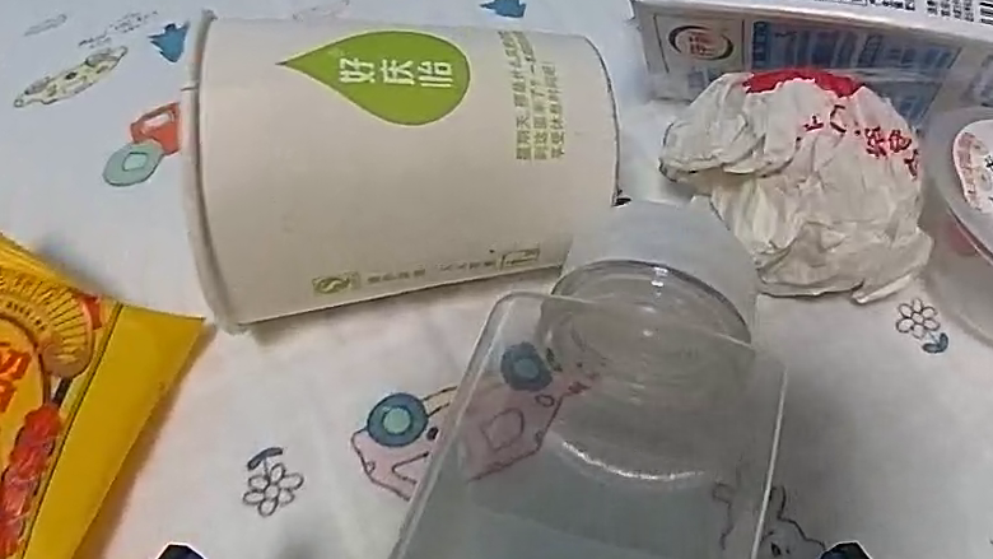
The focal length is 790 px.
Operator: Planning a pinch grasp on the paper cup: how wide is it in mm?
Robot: 54 millimetres.
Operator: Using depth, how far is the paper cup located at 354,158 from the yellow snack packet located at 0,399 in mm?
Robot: 95 millimetres.
